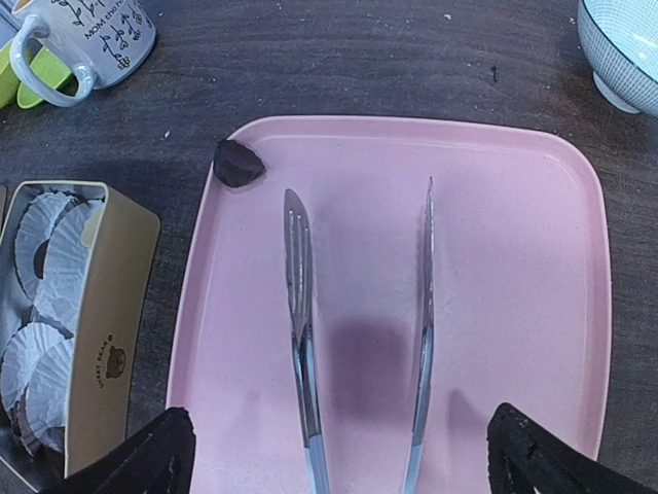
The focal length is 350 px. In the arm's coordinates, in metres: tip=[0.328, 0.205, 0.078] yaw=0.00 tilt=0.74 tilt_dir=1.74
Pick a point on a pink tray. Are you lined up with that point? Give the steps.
Pink tray: pixel (514, 206)
Spot straight below the gripper: (361, 402)
Offset right in the image ≈ 0.085 m
Offset up in the image ≈ 0.093 m
Image right, in the arm's axes = (cos(yaw), sin(yaw)) = (cos(0.00), sin(0.00)) = (1.000, 0.000)
Image up, in the arm's axes = (-sin(yaw), cos(yaw)) = (0.000, 1.000)
Move = offset right * image right + offset up * image up = 0.085 * (1.000, 0.000) + 0.093 * (0.000, 1.000) = (0.085, 0.093) m
Target = tip + move = (0.328, 0.205) + (0.085, 0.093) = (0.413, 0.298) m
Distance to move = sqrt(0.085^2 + 0.093^2) = 0.126 m
Lined up (within 0.02 m)? 0.126 >= 0.02, so no
